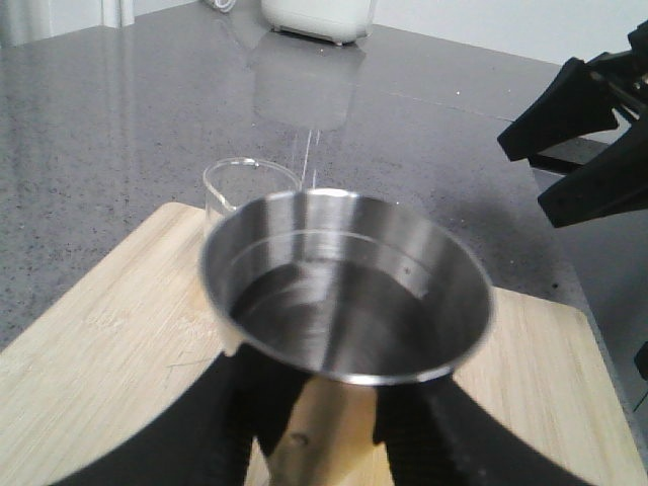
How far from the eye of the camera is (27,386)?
19.9cm

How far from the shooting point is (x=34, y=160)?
0.385 metres

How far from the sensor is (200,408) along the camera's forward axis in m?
0.079

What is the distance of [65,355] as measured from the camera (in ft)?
0.704

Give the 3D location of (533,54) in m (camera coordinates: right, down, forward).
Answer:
(0.497, -0.402, 1.201)

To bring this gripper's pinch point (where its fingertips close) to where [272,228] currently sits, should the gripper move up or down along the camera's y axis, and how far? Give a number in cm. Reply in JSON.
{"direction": "up", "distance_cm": 3.2}

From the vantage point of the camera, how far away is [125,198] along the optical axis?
0.362m

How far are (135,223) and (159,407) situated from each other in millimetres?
167

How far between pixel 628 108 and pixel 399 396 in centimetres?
30.9

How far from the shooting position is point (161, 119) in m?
0.497

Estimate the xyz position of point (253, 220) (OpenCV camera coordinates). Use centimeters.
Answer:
(-1.3, 0.0, 9.2)

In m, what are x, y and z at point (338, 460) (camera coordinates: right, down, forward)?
(0.002, 0.041, 0.087)

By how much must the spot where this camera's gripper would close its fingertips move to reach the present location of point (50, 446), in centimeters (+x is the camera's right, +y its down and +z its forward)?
(-9.8, 4.7, 6.4)

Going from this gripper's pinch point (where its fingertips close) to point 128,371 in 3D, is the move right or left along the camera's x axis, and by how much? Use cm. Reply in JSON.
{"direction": "left", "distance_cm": 8.3}

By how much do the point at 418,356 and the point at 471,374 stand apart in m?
0.165

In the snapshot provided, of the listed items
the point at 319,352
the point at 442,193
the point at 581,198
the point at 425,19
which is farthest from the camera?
the point at 425,19

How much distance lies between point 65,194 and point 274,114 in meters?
0.269

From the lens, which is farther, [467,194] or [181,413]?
[467,194]

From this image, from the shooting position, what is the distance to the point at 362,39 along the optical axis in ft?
3.396

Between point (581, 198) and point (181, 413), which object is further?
point (581, 198)

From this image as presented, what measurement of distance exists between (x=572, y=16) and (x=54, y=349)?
126.7 centimetres

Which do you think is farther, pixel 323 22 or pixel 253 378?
pixel 323 22

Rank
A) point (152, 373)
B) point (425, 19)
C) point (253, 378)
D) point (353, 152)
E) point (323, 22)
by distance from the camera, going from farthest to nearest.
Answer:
point (425, 19), point (323, 22), point (353, 152), point (152, 373), point (253, 378)

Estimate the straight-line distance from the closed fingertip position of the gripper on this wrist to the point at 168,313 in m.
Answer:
0.150

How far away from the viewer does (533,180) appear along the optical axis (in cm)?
53.6

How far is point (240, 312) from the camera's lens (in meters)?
0.096

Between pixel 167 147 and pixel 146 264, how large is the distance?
19.8cm
